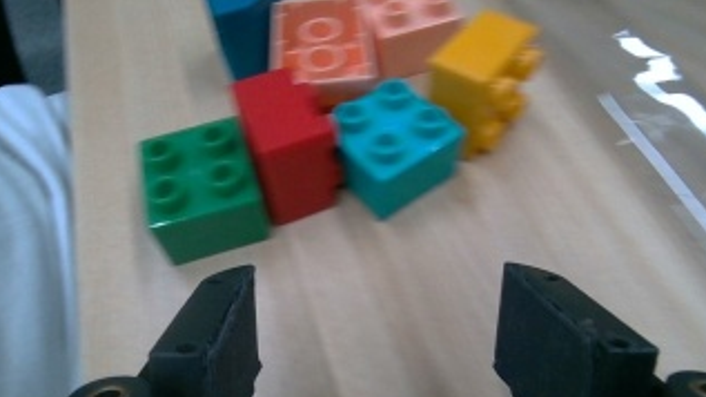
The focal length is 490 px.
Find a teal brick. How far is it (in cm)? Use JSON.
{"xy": [397, 143], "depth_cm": 13.7}
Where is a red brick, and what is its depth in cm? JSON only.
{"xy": [286, 143], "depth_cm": 12.7}
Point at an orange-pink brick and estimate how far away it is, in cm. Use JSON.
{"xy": [321, 47], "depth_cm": 16.2}
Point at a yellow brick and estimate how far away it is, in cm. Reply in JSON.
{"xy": [484, 81], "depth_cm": 13.4}
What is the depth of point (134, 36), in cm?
21.2
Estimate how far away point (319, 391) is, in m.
0.12
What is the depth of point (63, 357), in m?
0.16
